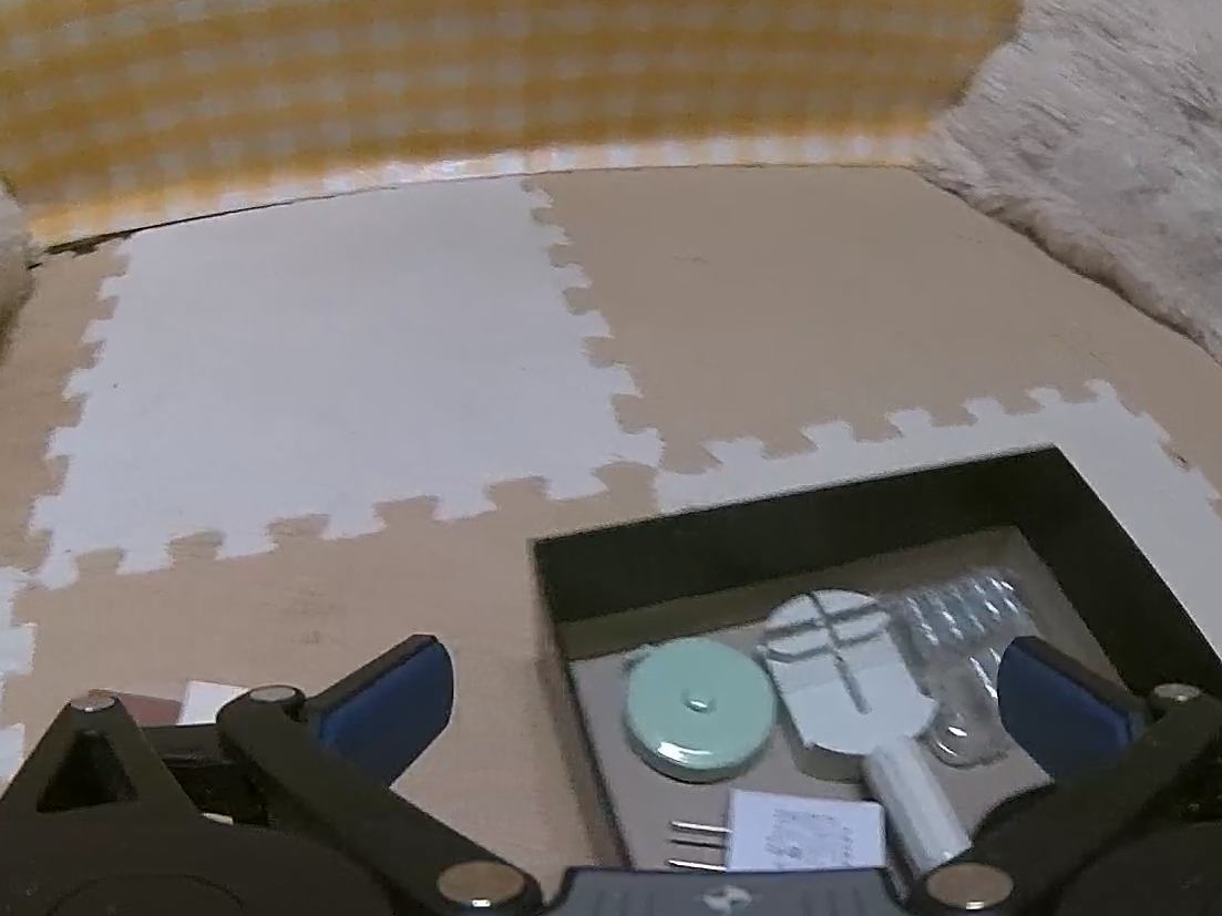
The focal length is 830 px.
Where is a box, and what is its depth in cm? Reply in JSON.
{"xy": [625, 589], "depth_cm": 26.5}
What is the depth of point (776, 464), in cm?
37.1
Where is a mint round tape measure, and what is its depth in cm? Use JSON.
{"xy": [699, 709], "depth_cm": 25.9}
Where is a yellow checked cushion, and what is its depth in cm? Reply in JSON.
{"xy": [230, 29], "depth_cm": 37.5}
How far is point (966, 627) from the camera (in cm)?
29.7
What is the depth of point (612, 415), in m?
0.38
